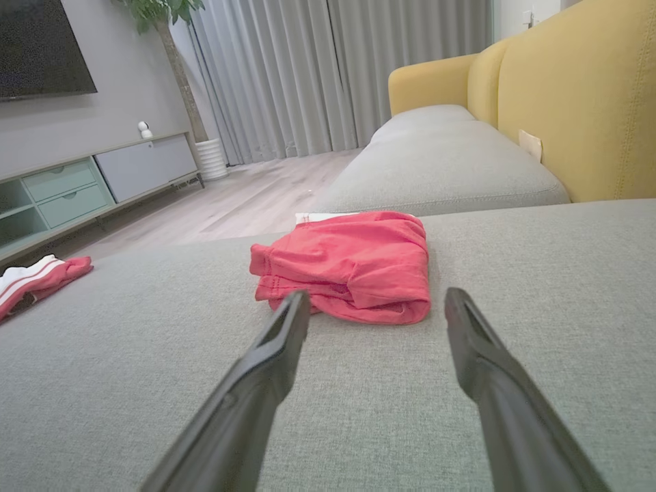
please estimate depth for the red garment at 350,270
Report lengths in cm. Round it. Around 27 centimeters.
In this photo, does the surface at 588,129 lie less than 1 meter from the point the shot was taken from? Yes.
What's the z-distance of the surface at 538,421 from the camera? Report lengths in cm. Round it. Around 6 centimeters.
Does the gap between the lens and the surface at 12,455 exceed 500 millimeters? No.
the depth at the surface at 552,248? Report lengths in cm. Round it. Around 31 centimeters.
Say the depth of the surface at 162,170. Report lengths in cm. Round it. Around 287 centimeters.
